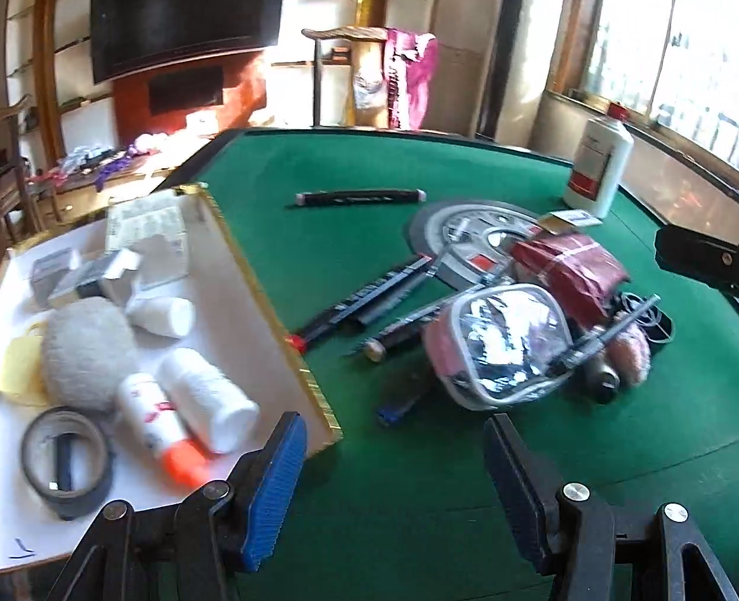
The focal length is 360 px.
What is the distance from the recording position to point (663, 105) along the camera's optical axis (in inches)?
41.99

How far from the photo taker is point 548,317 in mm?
219

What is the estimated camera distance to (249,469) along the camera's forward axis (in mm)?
82

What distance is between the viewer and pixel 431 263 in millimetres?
313

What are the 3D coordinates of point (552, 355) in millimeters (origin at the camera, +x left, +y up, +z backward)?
(-116, -33, -209)

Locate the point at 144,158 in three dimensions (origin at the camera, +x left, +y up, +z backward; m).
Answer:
(1.403, 0.910, -1.829)

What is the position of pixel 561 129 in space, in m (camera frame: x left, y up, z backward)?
(-1.044, 0.989, -1.679)

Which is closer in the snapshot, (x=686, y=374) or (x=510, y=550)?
(x=510, y=550)

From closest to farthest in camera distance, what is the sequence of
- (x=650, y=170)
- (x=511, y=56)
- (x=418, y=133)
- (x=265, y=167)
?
1. (x=265, y=167)
2. (x=418, y=133)
3. (x=650, y=170)
4. (x=511, y=56)

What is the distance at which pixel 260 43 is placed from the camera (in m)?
1.621

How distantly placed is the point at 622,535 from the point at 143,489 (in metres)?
0.202

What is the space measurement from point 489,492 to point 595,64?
229.9 cm

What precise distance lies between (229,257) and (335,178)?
0.826ft

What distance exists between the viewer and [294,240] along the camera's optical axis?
34.1 centimetres

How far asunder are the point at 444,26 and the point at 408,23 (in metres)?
0.208

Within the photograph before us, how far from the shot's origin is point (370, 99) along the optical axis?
1109 millimetres

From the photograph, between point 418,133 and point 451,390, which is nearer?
point 451,390

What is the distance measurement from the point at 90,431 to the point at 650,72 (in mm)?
2061

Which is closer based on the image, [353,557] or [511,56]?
[353,557]

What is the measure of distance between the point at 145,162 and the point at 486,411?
2.330 m

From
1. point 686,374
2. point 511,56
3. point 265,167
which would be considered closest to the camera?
point 686,374

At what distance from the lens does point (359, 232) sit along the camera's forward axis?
35.9 cm

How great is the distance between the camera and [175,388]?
16.5 centimetres
